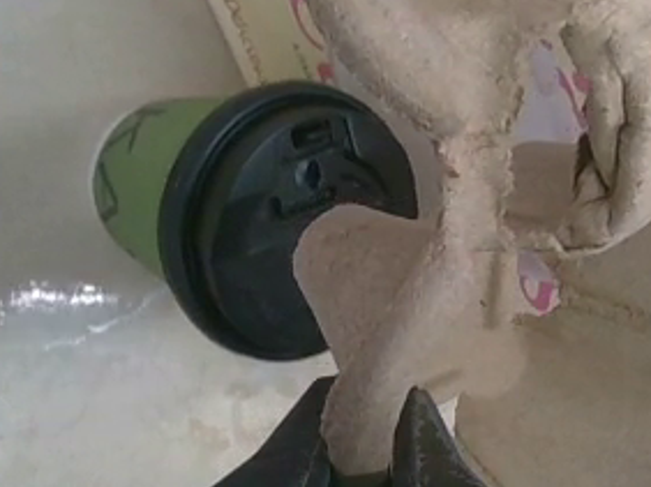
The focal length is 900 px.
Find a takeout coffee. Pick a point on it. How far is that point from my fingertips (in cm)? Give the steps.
Where the fingertips would meet: pixel (373, 389), depth ≈ 14.8 cm
Takeout coffee: pixel (275, 215), depth ≈ 27.0 cm
Ahead = object depth − fingertip depth = 27.0 − 14.8 = 12.2 cm
Right of the fingertips ≈ -3.6 cm
Down from the fingertips ≈ -3.2 cm
Distance = √(ahead² + right² + down²) = √(12.2² + (-3.6)² + (-3.2)²) = 13.1 cm
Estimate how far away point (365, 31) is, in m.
0.093
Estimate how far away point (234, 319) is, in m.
0.270
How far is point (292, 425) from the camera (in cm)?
11.4
